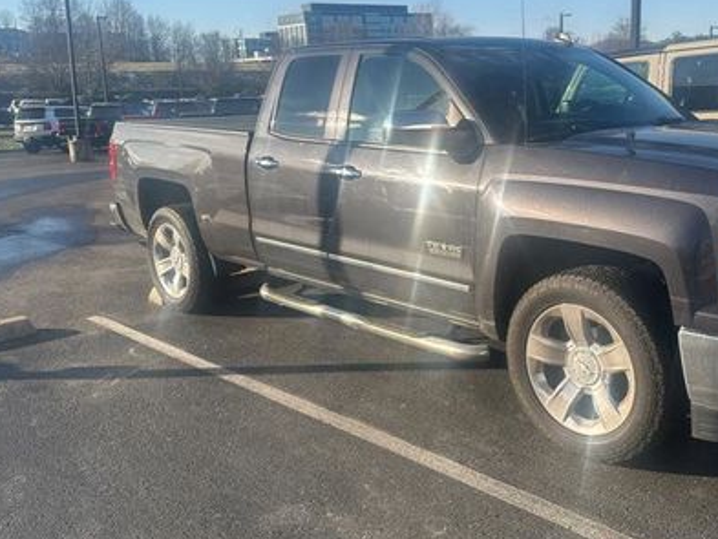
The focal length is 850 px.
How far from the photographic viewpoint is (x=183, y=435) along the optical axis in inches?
174

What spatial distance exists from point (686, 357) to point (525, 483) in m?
0.90

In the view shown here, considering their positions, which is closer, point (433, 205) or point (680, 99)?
point (433, 205)

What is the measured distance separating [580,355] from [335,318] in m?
1.71

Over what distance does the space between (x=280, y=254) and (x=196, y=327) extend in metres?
1.19

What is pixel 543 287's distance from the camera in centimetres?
377

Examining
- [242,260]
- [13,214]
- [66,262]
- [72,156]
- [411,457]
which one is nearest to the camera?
[411,457]

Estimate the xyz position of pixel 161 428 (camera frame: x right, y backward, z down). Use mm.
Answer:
(-1001, -4531, 811)

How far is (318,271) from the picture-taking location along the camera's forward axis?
5196 mm

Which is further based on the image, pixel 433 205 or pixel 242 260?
pixel 242 260

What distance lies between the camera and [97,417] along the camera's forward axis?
475cm

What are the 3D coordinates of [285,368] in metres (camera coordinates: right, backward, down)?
(-0.44, -5.31, 0.60)

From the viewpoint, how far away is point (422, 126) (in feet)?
13.3

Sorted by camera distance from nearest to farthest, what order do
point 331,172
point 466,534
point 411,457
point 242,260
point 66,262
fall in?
point 466,534 → point 411,457 → point 331,172 → point 242,260 → point 66,262

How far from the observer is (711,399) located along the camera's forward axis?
323 cm

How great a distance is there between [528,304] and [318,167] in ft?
5.58

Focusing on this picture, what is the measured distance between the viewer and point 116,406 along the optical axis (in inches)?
192

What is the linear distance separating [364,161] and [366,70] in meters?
0.60

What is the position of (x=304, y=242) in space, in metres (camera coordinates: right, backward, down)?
(-0.32, -5.20, -0.17)

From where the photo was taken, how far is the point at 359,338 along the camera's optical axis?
5817mm

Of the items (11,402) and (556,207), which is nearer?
(556,207)

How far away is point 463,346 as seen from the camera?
4279 millimetres

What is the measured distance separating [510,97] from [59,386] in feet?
10.3
